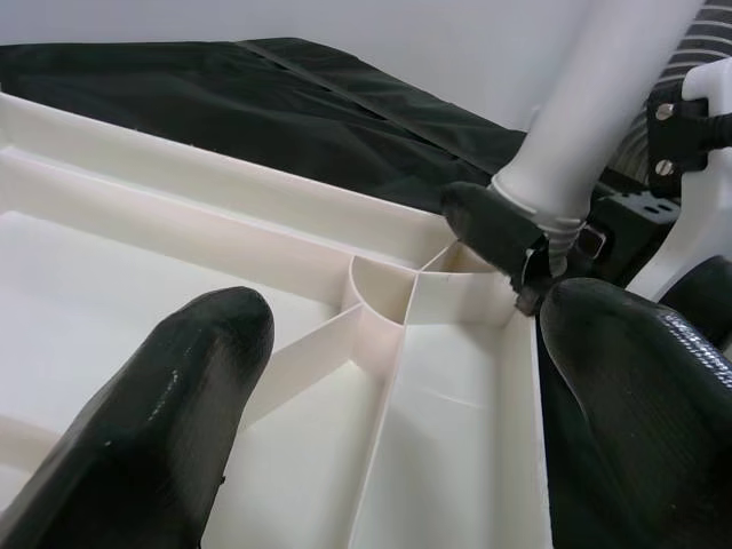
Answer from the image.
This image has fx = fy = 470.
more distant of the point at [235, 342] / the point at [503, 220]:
the point at [503, 220]
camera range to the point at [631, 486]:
7.1 centimeters
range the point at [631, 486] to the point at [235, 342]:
6.7 centimeters
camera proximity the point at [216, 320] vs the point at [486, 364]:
the point at [216, 320]
